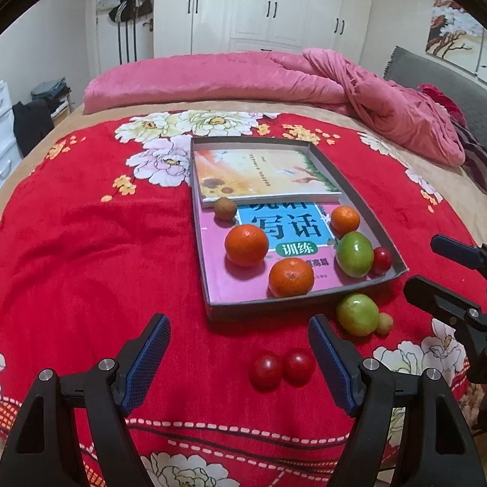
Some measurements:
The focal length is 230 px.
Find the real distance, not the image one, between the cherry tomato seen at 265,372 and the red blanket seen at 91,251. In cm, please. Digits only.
22.7
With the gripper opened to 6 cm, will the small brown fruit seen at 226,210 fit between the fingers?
yes
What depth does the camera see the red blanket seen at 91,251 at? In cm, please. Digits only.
23.0
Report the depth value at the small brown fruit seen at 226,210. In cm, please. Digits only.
25.2
